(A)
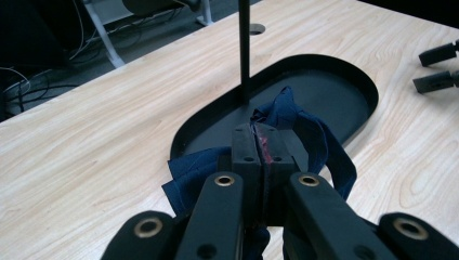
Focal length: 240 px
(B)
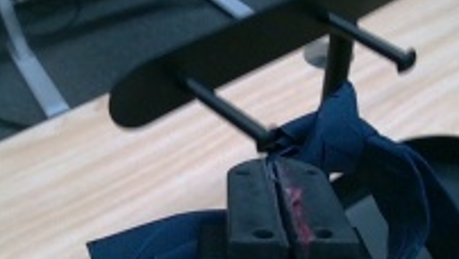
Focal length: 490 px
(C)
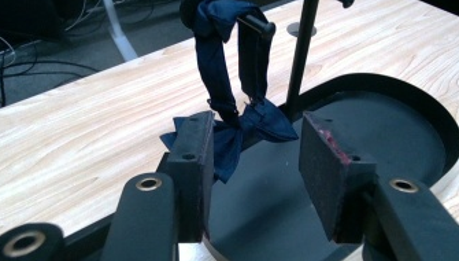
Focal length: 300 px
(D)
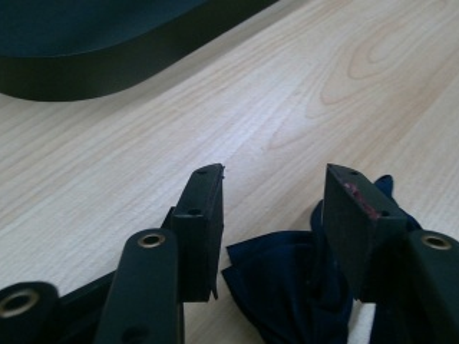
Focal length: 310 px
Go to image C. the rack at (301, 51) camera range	10 in
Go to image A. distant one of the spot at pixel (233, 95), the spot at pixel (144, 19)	The spot at pixel (144, 19)
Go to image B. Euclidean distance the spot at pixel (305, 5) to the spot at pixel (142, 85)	3 in
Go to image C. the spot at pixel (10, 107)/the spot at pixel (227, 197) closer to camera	The spot at pixel (227, 197)
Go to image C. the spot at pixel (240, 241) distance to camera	10 in
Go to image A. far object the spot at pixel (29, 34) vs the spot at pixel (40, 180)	The spot at pixel (29, 34)
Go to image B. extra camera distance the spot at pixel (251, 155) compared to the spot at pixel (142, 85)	10 in
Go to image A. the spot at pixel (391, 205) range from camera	10 in
